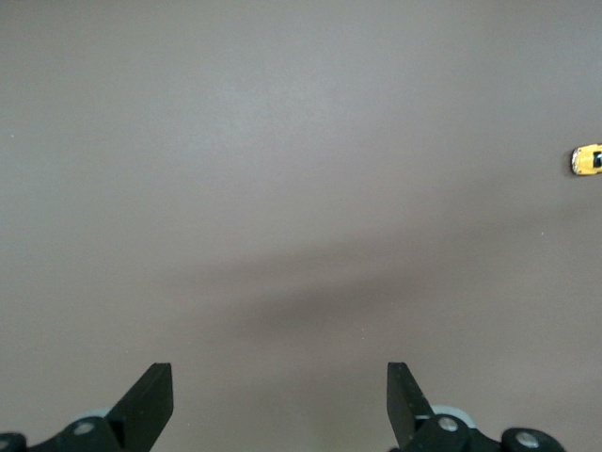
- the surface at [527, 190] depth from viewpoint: 58.7 cm
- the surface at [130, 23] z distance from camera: 51.4 cm
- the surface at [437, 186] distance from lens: 57.8 cm
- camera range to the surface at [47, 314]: 57.7 cm
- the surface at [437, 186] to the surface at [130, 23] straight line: 51.6 cm
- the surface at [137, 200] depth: 55.5 cm
